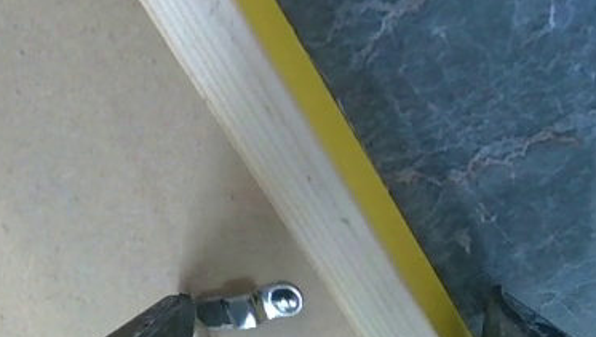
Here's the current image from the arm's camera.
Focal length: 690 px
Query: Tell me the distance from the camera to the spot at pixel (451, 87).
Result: 13.4 centimetres
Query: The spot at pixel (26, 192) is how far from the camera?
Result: 15.0 centimetres
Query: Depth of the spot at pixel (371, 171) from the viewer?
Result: 13.9 centimetres
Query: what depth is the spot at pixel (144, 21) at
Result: 13.1 centimetres
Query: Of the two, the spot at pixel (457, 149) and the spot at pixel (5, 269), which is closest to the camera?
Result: The spot at pixel (457, 149)
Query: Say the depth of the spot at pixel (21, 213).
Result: 15.2 centimetres
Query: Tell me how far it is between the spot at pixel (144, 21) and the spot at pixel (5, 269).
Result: 6.8 centimetres
